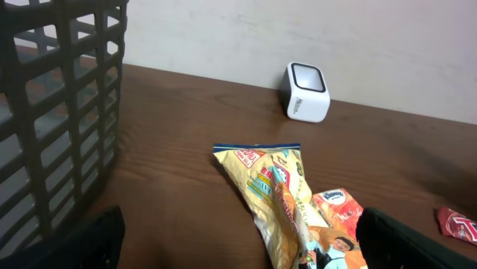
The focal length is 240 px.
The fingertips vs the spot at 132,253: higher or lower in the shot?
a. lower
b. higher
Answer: b
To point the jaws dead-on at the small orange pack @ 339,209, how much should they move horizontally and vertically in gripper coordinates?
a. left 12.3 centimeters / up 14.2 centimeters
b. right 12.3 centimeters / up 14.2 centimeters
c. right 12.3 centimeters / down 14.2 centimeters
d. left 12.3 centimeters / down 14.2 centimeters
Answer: c
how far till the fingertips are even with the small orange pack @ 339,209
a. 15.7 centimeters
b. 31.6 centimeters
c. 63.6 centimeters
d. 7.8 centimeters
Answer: a
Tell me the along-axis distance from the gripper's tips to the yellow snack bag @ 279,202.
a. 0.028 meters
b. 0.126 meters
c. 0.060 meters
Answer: b
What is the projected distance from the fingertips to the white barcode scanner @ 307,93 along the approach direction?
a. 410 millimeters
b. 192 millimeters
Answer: a
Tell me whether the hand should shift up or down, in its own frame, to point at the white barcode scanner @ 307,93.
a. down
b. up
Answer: a
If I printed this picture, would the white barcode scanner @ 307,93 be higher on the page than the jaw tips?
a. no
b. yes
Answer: b
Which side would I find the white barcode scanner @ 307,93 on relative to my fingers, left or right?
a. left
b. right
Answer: b
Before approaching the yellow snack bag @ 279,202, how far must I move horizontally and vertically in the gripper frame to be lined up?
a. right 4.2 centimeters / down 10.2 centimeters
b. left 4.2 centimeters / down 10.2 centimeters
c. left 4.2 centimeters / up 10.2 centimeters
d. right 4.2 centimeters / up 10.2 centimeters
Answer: a
